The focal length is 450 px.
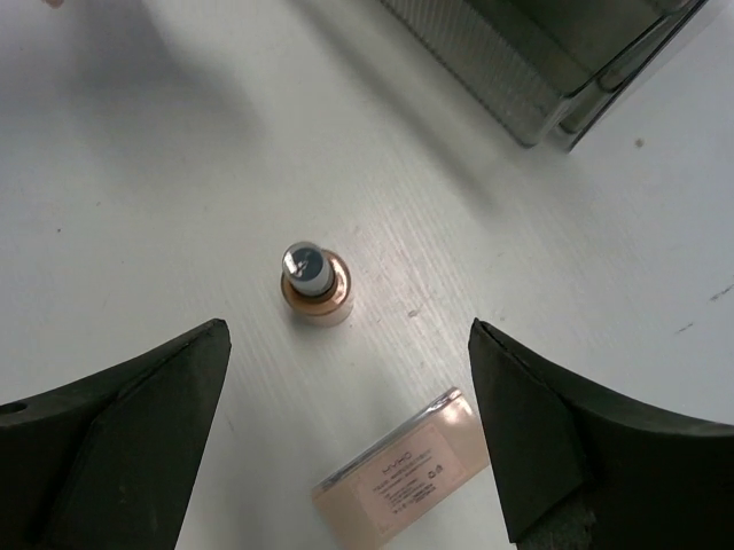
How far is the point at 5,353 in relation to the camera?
10.91 inches

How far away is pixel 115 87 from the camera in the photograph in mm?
315

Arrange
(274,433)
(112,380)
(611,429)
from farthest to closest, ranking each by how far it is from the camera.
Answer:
(274,433) > (112,380) > (611,429)

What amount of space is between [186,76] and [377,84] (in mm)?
136

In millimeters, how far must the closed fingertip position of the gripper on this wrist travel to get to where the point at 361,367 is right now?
132

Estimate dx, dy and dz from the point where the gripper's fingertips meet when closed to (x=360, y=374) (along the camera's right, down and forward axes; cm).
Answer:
(0.2, 4.0, 12.6)

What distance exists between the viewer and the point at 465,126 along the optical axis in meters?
0.309

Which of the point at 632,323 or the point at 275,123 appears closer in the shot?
the point at 632,323

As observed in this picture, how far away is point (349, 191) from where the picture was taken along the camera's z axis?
0.299m

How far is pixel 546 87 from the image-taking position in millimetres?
203

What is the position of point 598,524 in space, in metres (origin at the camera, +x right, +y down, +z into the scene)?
(0.037, 0.039, 0.071)

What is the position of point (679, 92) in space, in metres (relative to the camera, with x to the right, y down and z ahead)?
(0.221, -0.134, 0.315)

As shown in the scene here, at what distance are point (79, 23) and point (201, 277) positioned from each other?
21.7 centimetres

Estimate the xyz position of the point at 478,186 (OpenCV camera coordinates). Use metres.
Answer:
(0.075, -0.064, 0.300)

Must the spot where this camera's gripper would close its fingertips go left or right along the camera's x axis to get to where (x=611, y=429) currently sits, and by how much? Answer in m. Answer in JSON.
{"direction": "right", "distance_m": 0.042}

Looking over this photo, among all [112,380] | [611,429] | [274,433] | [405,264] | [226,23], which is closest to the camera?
[611,429]

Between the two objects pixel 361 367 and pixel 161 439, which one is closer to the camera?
pixel 161 439

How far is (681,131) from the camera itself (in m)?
0.309

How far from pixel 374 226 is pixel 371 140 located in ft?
0.202

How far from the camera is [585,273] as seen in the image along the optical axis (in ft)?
0.947

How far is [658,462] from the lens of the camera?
0.177 ft

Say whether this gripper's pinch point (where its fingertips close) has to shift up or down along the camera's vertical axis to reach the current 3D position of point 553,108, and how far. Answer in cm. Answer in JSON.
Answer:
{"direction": "up", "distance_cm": 9.8}

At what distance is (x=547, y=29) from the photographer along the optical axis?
27.7cm

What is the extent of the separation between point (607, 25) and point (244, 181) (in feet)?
0.766

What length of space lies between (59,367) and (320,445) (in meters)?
0.169

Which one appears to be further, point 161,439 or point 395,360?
point 395,360

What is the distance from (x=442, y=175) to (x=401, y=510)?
0.208m
